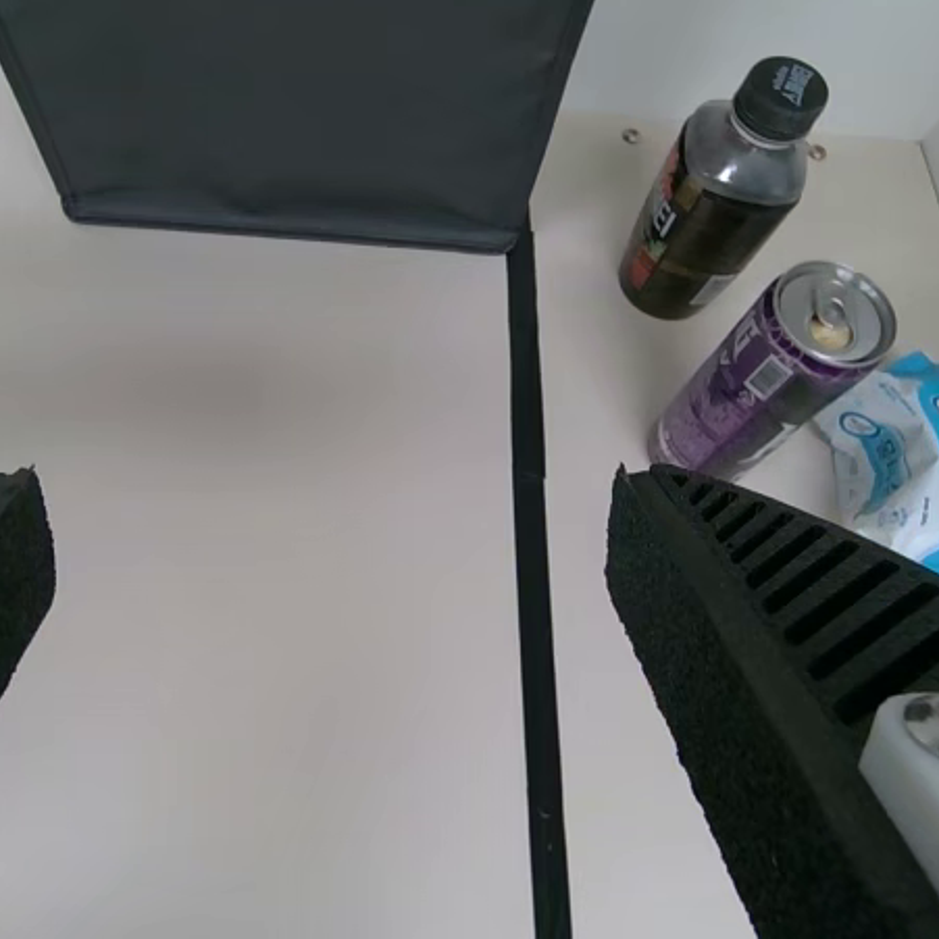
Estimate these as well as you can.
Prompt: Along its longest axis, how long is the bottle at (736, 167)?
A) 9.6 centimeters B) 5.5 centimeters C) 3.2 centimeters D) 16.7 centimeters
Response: D

